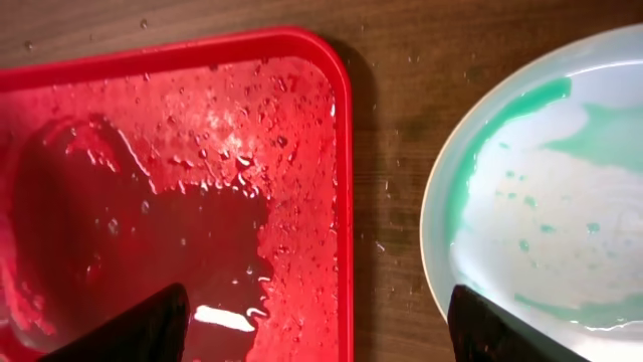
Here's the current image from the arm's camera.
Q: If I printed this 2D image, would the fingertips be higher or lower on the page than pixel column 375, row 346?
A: In the 2D image, the fingertips appear higher than pixel column 375, row 346.
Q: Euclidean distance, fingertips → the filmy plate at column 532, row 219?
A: Measured at the fingertips, my distance to the filmy plate at column 532, row 219 is 0.142 m.
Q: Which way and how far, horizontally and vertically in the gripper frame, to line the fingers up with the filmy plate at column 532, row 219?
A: The sideways and vertical offset from the gripper's axis to the filmy plate at column 532, row 219 is 0.116 m right and 0.021 m down.
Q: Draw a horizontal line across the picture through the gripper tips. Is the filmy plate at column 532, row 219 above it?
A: Yes.
